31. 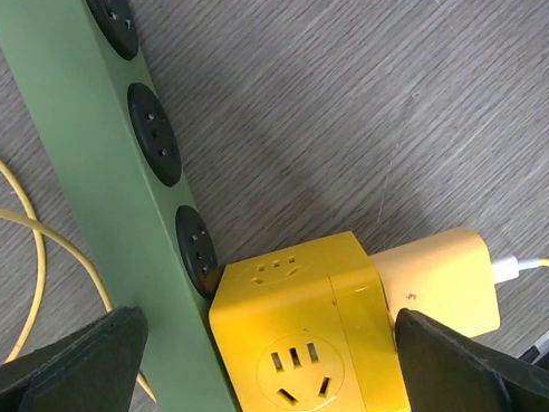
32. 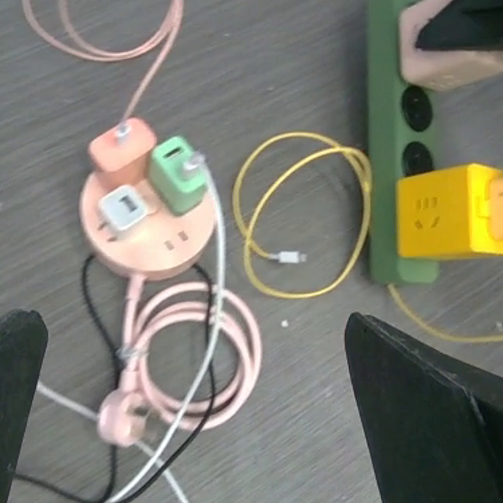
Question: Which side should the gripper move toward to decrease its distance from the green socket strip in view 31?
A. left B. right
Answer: A

